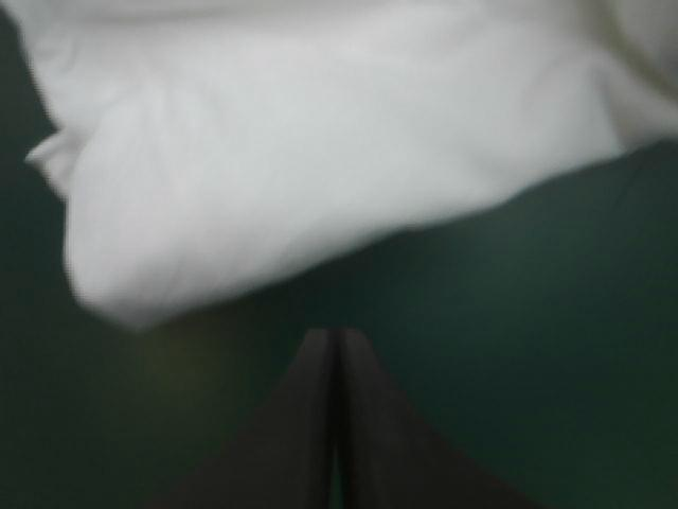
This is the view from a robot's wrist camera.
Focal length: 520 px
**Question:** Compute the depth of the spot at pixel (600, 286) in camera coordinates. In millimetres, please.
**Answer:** 221 mm

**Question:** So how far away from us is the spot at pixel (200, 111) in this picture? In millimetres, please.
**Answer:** 226 mm

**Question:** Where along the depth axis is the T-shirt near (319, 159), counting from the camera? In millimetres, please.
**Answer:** 220 mm

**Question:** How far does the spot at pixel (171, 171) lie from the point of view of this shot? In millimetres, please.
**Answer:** 225 mm

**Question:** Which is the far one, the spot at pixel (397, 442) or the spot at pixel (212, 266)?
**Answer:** the spot at pixel (212, 266)

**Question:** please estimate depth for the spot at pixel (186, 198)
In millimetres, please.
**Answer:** 224 mm

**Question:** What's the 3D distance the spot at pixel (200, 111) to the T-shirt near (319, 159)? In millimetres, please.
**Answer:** 56 mm

